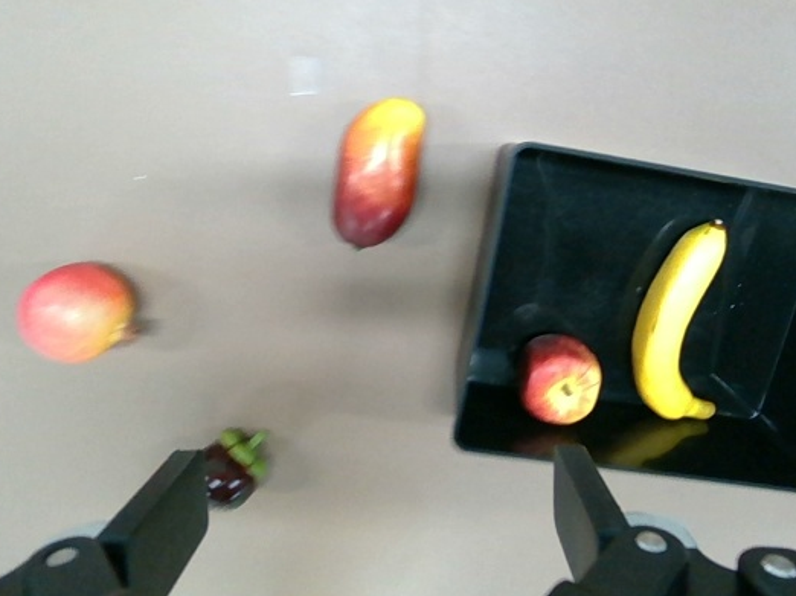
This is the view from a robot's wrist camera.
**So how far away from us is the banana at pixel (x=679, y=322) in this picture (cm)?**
50.3 centimetres

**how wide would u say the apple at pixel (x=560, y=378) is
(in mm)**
68 millimetres

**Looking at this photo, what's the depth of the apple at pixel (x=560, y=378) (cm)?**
48.6 centimetres

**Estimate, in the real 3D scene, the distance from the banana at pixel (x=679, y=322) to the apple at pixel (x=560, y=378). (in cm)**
11.6 centimetres

